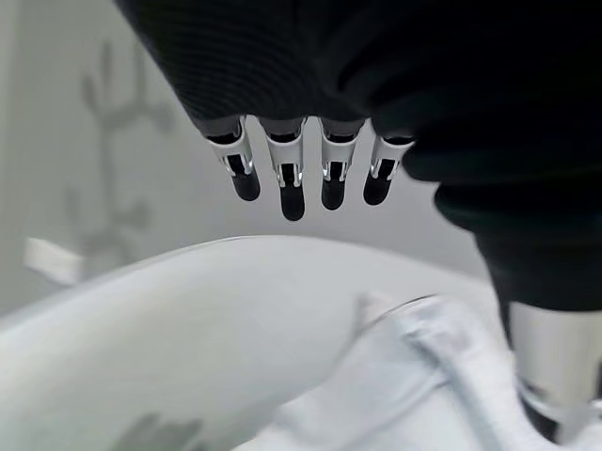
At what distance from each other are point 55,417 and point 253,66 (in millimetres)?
344

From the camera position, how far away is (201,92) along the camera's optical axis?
71mm

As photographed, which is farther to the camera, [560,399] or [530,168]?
[560,399]

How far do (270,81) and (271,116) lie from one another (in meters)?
0.013

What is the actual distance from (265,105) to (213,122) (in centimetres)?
2.9

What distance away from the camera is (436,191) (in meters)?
0.064

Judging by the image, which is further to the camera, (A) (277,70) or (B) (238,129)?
(B) (238,129)

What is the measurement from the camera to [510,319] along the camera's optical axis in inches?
2.59

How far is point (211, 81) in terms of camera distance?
6.7 cm

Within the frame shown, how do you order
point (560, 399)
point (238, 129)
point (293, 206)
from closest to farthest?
point (560, 399) < point (238, 129) < point (293, 206)

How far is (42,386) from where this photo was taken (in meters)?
0.253

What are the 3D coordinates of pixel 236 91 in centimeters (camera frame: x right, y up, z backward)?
(-1.7, 3.6, -7.0)

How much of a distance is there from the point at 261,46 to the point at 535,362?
0.290 ft

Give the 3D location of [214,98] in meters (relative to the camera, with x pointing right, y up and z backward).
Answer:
(-0.023, 0.035, -0.072)

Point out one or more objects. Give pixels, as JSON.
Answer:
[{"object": "garment", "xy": [414, 367]}]

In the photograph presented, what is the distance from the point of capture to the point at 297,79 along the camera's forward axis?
65 millimetres

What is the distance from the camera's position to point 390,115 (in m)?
0.058

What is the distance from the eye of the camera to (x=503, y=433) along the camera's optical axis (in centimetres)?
24.8
